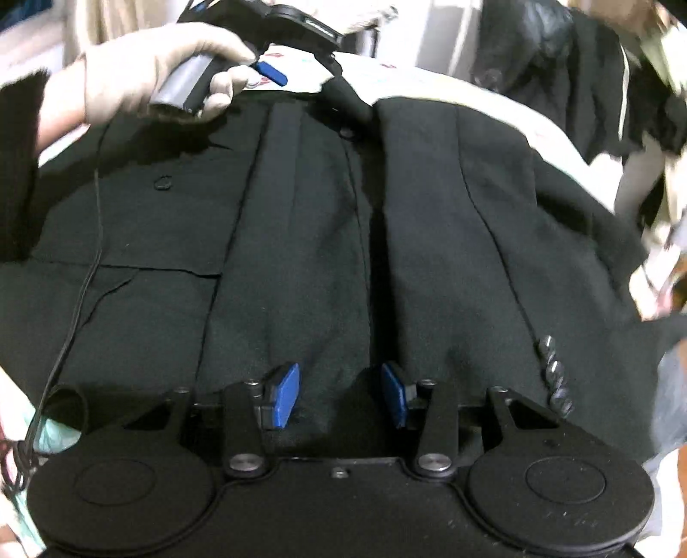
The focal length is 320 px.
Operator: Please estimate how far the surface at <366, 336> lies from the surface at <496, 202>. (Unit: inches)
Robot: 6
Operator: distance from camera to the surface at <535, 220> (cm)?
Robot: 22
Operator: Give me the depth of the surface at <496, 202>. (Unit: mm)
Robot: 229
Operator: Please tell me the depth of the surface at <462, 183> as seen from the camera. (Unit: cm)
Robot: 23
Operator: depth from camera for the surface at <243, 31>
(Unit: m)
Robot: 0.17
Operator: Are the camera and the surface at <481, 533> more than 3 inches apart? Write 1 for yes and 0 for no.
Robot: 0
